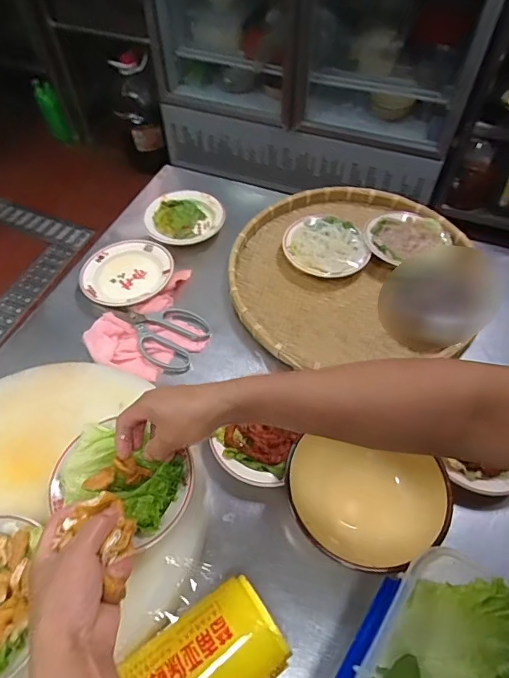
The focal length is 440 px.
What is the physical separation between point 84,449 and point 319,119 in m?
1.605

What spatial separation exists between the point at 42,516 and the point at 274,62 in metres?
1.660

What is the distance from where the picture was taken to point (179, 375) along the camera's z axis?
65.5cm

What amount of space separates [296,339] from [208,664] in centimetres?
41.8

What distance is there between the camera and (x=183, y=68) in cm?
163.5

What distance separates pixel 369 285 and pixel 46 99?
5.682 ft

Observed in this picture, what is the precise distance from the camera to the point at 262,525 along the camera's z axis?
52.9 cm

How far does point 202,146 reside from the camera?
176.8 cm

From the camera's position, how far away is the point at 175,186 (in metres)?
0.963

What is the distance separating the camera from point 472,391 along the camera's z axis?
330mm

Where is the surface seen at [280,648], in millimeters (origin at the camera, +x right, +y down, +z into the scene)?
(23, 277, 396)

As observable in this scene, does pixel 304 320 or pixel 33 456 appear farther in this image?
pixel 304 320

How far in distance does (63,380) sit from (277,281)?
36.6 centimetres

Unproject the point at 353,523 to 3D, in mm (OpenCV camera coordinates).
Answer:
(107, 201, 481)

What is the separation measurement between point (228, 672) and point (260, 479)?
0.198 meters

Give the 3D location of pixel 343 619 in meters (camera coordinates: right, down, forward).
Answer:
(0.094, 0.296, 0.466)

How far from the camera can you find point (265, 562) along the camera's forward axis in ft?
1.629

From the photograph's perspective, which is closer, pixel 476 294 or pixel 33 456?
pixel 33 456

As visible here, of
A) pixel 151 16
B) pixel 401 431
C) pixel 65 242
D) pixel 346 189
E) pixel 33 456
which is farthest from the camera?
pixel 65 242

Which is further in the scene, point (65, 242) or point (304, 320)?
point (65, 242)

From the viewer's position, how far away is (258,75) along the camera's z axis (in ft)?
5.433

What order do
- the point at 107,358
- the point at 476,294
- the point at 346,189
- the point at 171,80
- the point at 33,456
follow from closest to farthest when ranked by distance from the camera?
the point at 33,456 < the point at 107,358 < the point at 476,294 < the point at 346,189 < the point at 171,80

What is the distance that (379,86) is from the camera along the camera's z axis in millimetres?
1563
